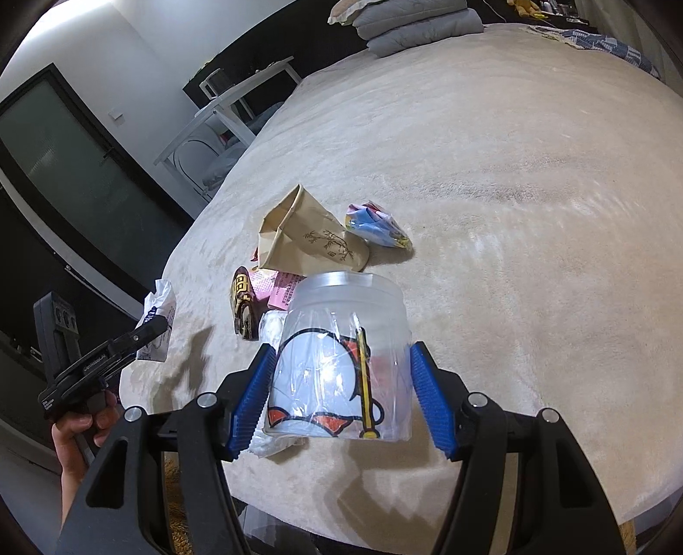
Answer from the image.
Roughly how far is the spot at (x=342, y=85) from the spot at (x=319, y=111) in the actual scene (metres)? Digits only.
0.254
Tell me the distance from the viewpoint to the spot at (x=542, y=277). Answer in metres. Digits only.
0.147
How much distance separates the camera from the spot at (x=319, y=111) (metres)? Digits only.
0.632
Which is further off, the spot at (x=289, y=174) or the spot at (x=342, y=85)?
spot at (x=342, y=85)
